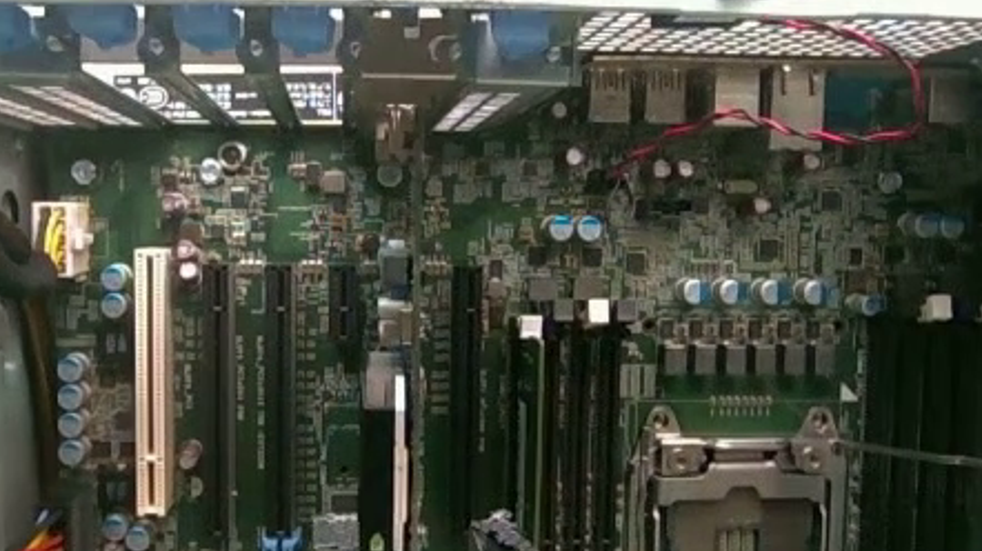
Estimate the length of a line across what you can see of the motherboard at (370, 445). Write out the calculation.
Real size: about 27.3 cm
Opposite edges: (65, 474), (864, 400)
Apparent size = sqrt((864 - 65)^2 + (474 - 400)^2) = 802 px
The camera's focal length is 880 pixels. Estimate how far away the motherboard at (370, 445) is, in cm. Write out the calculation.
Distance from the camera = focal length * real size / apparent size = 880 * 27.3 / 802 = 30.0 cm
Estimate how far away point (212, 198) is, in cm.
28.9
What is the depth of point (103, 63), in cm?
17.9
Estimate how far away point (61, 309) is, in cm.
28.8
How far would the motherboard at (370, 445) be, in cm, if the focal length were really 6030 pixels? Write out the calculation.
Distance from the camera = focal length * real size / apparent size = 6030 * 27.3 / 802 = 205.3 cm
